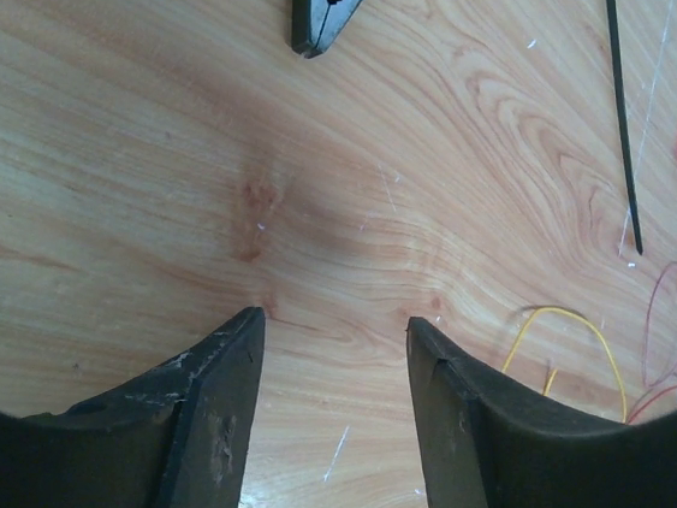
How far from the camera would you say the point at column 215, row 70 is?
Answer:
I'd say 13.6 centimetres.
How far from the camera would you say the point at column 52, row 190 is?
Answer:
I'd say 11.6 centimetres.
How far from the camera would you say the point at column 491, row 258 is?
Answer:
I'd say 21.7 centimetres.
